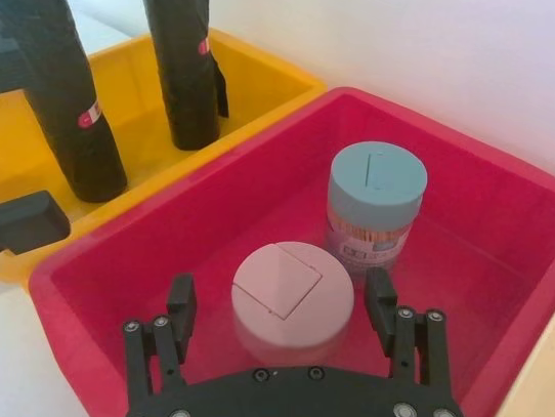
How far back from the lens is pixel x=274, y=84? Roughly is fine. Reply in plain English.
The estimated depth of pixel x=274, y=84 from the camera is 32 centimetres.

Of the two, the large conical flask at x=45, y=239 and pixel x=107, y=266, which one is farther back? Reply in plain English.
No large conical flask in view, so I can't say.

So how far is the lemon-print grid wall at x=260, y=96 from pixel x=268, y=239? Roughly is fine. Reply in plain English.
I can't see the lemon-print grid wall here.

What's the 3D distance pixel x=66, y=208 to the pink-lidded jar at x=293, y=293? Roughly is fine. Reply in plain English.
distance from pixel x=66, y=208 to the pink-lidded jar at x=293, y=293 is roughly 22 centimetres

So how far away from us is pixel x=343, y=166 in this picture? Roughly is fine. Reply in plain English.
The distance between the lens and pixel x=343, y=166 is 21 centimetres.

